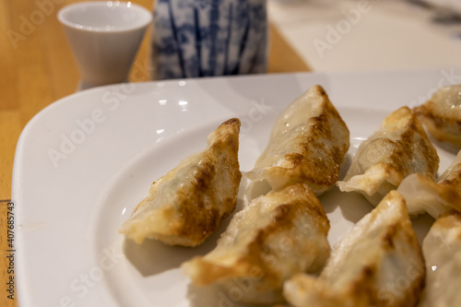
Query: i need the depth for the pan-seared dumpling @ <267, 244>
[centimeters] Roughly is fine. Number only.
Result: 34
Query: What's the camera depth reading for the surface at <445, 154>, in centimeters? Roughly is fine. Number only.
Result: 46
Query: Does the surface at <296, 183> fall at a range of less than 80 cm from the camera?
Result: yes
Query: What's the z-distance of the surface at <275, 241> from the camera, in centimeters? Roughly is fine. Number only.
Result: 34
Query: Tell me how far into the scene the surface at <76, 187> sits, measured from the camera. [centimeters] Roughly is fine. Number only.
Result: 39
